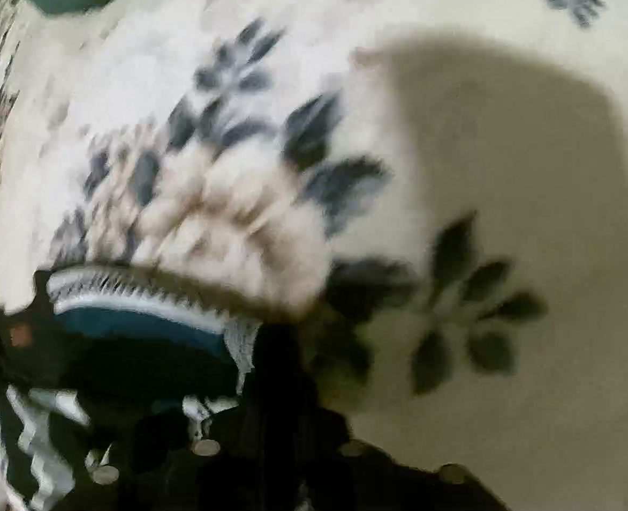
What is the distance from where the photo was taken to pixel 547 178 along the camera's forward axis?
0.296ft

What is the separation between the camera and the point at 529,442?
0.298ft

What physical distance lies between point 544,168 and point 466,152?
0.098 feet

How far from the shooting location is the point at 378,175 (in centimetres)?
11.1

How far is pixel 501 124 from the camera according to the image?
0.094 meters

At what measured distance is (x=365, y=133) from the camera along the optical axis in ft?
0.365

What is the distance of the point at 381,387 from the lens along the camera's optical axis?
0.371ft

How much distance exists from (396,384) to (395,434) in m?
0.021

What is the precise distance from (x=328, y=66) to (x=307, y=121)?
0.98 inches

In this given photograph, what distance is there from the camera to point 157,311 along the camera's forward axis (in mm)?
129

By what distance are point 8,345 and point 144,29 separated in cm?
30.7

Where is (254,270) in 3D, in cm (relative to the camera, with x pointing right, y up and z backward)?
(-2.4, -0.6, -13.0)

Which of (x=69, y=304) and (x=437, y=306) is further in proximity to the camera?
(x=69, y=304)

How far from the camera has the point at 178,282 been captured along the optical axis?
14.5 cm

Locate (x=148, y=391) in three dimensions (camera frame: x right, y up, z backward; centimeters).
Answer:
(-8.3, -6.7, -14.0)

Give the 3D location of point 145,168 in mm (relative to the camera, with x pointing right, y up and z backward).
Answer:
(-84, 47, -149)

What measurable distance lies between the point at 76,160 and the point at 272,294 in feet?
0.541

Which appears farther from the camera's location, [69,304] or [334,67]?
[69,304]

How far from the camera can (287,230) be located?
0.124 metres

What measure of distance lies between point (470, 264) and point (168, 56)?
17.3 centimetres
